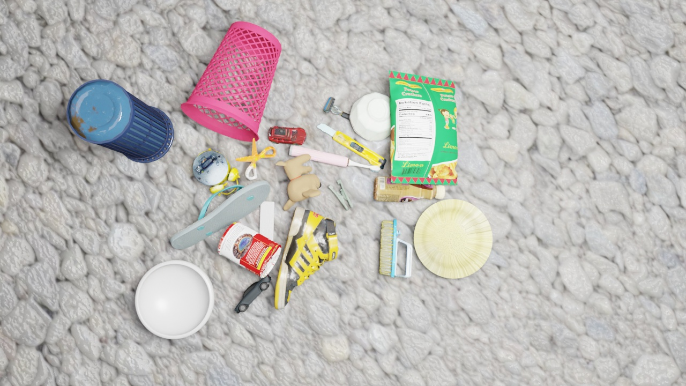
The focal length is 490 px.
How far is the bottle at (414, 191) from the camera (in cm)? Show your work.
Opposite edges: (373, 188), (445, 194)
Real size: about 17.0 cm
Apparent size = sqrt((445 - 373)^2 + (194 - 188)^2) = 72 px
Depth = focal length * real size / apparent size = 490 * 17.0 / 72 = 115.7 cm
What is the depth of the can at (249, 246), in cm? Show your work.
Opposite edges: (223, 234), (275, 263)
Real size: about 13.7 cm
Apparent size = sqrt((275 - 223)^2 + (263 - 234)^2) = 60 px
Depth = focal length * real size / apparent size = 490 * 13.7 / 60 = 111.9 cm
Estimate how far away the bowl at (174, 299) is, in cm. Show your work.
Opposite edges: (134, 299), (214, 299)
Real size: about 18.3 cm
Apparent size = 214 - 134 = 80 px
Depth = focal length * real size / apparent size = 490 * 18.3 / 80 = 112.1 cm
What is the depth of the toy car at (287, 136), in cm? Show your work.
Opposite edges: (268, 133), (306, 136)
Real size: about 9.2 cm
Apparent size = sqrt((306 - 268)^2 + (136 - 133)^2) = 38 px
Depth = focal length * real size / apparent size = 490 * 9.2 / 38 = 118.6 cm
